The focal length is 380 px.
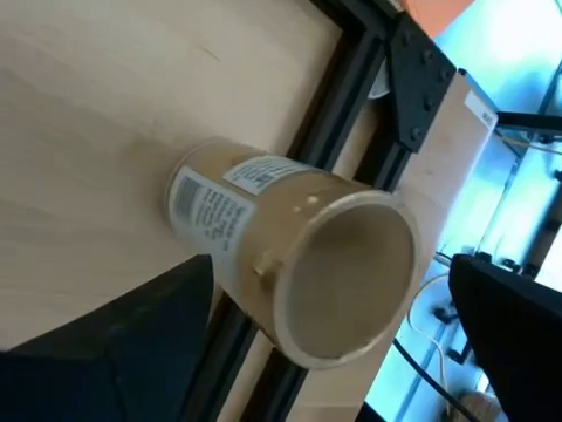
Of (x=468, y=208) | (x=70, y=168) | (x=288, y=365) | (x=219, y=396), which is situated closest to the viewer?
(x=70, y=168)

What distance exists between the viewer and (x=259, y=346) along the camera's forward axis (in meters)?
0.235

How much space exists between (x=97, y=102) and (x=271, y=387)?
0.623 feet

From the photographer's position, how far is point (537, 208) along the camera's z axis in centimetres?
233.5

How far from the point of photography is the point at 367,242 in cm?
12.7

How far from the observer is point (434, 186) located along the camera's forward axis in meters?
0.284

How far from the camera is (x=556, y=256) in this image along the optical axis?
7.953 ft

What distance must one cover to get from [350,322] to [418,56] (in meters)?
0.175

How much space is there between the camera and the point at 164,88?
177 millimetres

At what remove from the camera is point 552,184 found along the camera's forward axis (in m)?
2.360

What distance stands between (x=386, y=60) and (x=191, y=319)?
0.187m

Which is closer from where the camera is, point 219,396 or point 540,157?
point 219,396

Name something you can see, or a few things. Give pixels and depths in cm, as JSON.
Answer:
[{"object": "tan lid", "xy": [287, 264], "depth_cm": 9.9}]

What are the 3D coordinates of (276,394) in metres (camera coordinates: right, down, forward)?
(-0.003, 0.116, 0.241)

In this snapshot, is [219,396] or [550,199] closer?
[219,396]

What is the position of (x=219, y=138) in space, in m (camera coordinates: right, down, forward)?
(-0.031, -0.037, 0.197)

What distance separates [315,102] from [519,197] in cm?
241.7

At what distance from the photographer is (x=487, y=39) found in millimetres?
1691
